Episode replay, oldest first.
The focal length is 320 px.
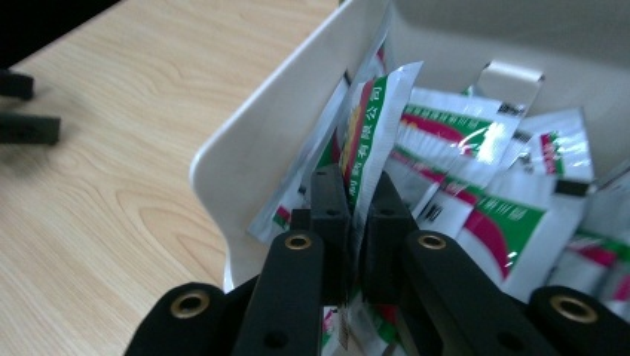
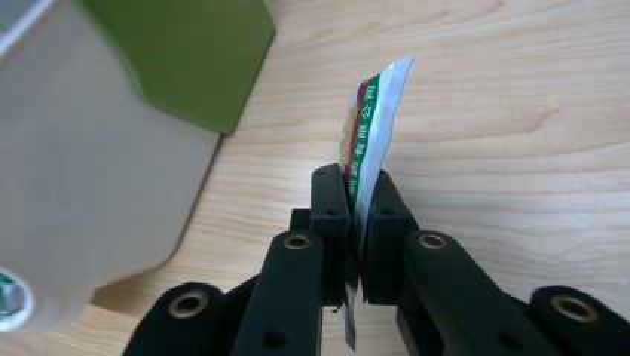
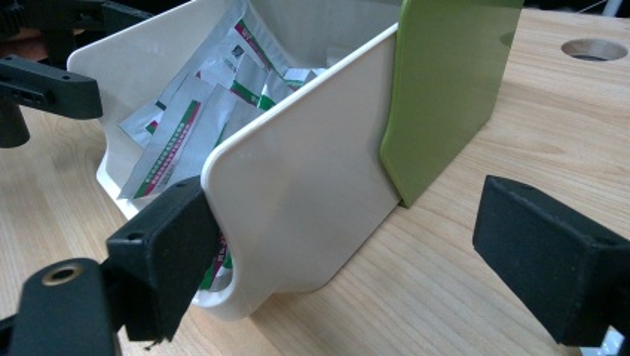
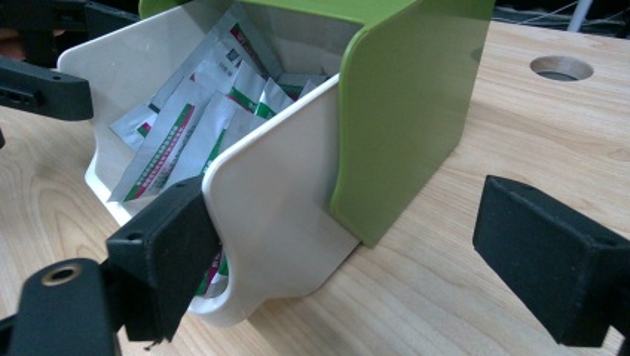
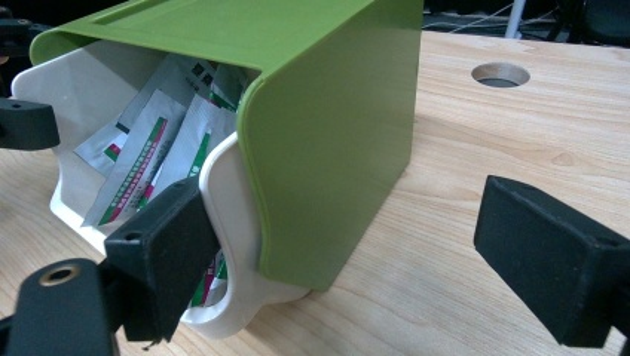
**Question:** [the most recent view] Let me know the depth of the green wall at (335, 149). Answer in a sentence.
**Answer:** I'd estimate 13.1 cm.

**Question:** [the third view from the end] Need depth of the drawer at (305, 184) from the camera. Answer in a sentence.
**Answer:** That's 10.1 cm.

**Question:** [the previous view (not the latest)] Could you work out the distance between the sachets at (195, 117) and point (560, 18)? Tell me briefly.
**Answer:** Looks like 207.9 cm.

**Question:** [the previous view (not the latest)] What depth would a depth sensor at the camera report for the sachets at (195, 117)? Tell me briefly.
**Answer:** About 16.2 cm.

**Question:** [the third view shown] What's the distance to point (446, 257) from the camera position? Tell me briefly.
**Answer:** 17.5 cm from the camera.

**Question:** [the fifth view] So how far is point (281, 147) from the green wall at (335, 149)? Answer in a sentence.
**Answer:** It's about 3.6 cm.

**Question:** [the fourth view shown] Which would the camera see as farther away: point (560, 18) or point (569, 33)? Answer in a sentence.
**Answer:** Point (560, 18) sits farther back.

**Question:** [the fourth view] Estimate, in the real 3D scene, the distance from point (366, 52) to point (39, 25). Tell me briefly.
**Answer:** About 22.1 cm.

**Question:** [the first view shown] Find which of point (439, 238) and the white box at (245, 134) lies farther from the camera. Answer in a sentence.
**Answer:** It's the white box at (245, 134).

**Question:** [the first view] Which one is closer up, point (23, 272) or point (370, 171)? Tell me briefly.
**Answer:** Looks like point (370, 171).

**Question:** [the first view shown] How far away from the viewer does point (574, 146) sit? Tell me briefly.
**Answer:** 13.7 cm from the camera.

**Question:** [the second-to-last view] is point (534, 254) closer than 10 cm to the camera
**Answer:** yes

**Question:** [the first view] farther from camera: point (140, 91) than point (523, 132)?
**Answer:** yes

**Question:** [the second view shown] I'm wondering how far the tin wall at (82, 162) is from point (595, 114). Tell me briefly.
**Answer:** About 23.1 cm.

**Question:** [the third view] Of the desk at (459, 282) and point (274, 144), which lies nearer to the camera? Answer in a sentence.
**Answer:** Point (274, 144) is closest.

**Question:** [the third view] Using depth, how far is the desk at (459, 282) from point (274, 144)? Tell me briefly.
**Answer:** Somewhere around 13.1 cm.

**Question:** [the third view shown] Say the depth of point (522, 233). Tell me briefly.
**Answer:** Depth: 7.9 cm.

